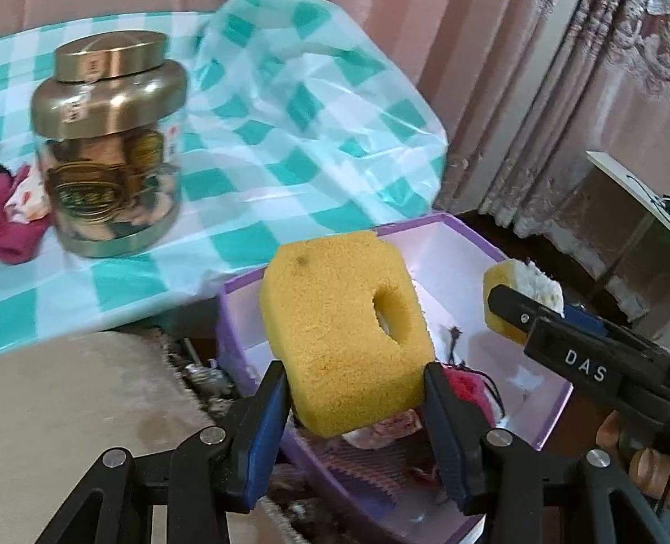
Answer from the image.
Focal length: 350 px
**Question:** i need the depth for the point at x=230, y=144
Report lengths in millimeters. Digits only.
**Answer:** 437

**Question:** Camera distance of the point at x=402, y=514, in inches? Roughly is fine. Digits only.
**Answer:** 10

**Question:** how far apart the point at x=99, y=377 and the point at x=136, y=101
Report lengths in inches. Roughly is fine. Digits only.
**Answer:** 7

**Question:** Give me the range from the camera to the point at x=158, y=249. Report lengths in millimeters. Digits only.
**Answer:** 271

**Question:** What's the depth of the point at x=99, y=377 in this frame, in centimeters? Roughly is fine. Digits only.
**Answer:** 16

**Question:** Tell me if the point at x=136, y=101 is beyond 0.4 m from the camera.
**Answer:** No

